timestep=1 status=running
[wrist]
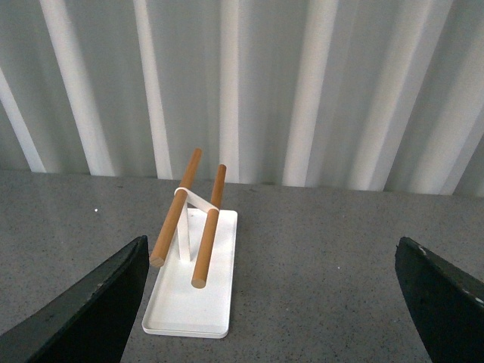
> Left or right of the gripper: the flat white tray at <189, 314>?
left
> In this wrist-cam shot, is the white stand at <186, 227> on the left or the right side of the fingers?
left
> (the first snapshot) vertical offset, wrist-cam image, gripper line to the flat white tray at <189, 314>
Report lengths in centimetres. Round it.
down: 27 cm
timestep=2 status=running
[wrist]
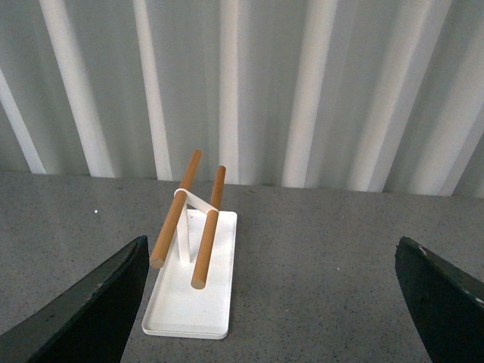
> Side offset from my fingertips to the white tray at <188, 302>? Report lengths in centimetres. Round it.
left: 8 cm
